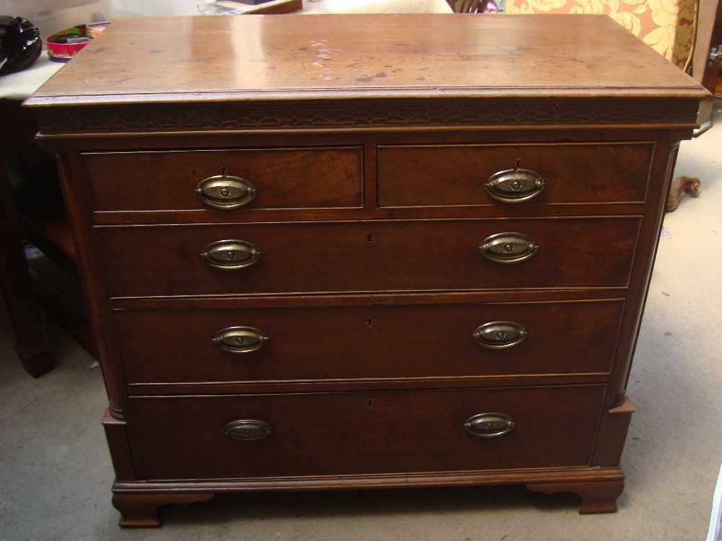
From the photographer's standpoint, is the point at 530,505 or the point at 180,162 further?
the point at 530,505

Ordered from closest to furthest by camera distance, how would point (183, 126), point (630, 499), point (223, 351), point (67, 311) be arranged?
1. point (183, 126)
2. point (223, 351)
3. point (630, 499)
4. point (67, 311)

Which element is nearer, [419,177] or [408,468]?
[419,177]

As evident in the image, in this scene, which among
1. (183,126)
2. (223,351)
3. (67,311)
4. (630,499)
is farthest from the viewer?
(67,311)

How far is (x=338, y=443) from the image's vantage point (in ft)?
4.70

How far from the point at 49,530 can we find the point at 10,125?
917 mm

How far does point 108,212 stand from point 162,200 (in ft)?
0.31

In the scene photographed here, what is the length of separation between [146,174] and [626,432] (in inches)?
41.8

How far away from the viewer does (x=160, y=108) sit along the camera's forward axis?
3.61 feet

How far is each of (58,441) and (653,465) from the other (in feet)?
4.67

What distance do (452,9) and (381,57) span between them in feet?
3.65

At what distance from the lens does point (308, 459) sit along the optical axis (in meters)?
1.45

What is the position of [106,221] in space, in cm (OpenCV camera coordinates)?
(-43, -8, 119)

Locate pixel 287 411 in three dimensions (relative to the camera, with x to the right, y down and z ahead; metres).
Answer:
(-0.15, 0.28, 1.39)

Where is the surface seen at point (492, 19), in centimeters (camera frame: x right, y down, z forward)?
(29, -55, 153)

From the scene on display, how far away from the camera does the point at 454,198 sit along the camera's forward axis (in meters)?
1.20

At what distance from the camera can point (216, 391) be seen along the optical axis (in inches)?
53.6

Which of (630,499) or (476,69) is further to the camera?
(630,499)

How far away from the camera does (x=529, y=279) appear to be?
128 cm

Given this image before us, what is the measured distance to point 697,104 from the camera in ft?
3.75

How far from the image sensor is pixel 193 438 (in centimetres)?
141

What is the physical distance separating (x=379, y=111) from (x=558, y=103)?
0.29 m

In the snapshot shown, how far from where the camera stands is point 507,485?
5.02 ft
